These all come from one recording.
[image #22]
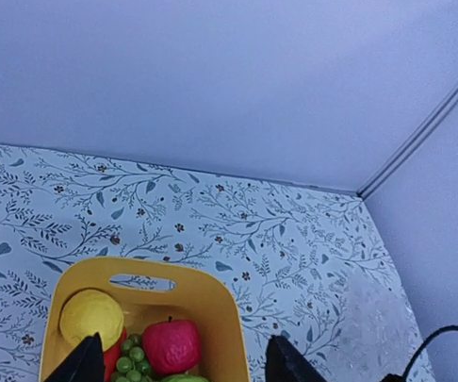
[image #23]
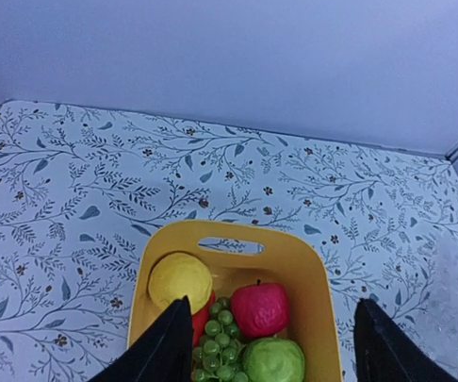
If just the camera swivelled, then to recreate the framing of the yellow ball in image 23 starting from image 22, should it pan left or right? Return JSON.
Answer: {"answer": "left"}
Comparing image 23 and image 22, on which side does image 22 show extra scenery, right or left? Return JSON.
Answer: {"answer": "right"}
